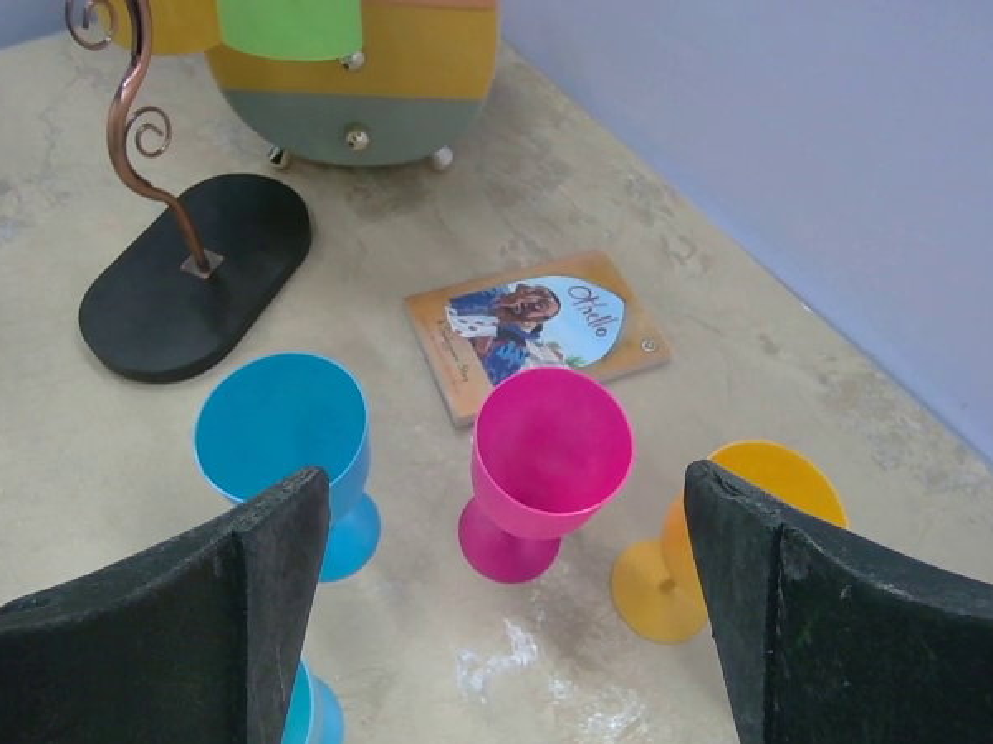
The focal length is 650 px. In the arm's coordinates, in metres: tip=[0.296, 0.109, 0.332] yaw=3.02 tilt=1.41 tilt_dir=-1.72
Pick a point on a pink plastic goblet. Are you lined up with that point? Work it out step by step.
Pink plastic goblet: pixel (551, 438)
Going straight down, the gripper lands at: (439, 669)
Gap right in the image ≈ 0.057 m
Gap up in the image ≈ 0.116 m
Image right, in the arm's axes = (cos(yaw), sin(yaw)) = (cos(3.02), sin(3.02)) = (-0.993, 0.121)
Image up, in the arm's axes = (-sin(yaw), cos(yaw)) = (-0.121, -0.993)
Move = gap right · image right + gap up · image up = 0.057 · (-0.993, 0.121) + 0.116 · (-0.121, -0.993) = (-0.071, -0.108) m
Target = tip + move = (0.296, 0.109) + (-0.071, -0.108) = (0.225, 0.001) m
Length of the move = √((-0.071)² + (-0.108)²) = 0.129 m
Lined up (within 0.02 m)? 0.129 ≥ 0.02, so no
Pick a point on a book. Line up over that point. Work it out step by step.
Book: pixel (570, 313)
Going straight down, the gripper lands at: (439, 669)
Gap right in the image ≈ 0.101 m
Gap up in the image ≈ 0.292 m
Image right, in the arm's axes = (cos(yaw), sin(yaw)) = (cos(3.02), sin(3.02)) = (-0.993, 0.121)
Image up, in the arm's axes = (-sin(yaw), cos(yaw)) = (-0.121, -0.993)
Move = gap right · image right + gap up · image up = 0.101 · (-0.993, 0.121) + 0.292 · (-0.121, -0.993) = (-0.136, -0.278) m
Target = tip + move = (0.296, 0.109) + (-0.136, -0.278) = (0.160, -0.169) m
Length of the move = √((-0.136)² + (-0.278)²) = 0.309 m
Lined up to begin with (within 0.02 m)? 0.309 ≥ 0.02, so no
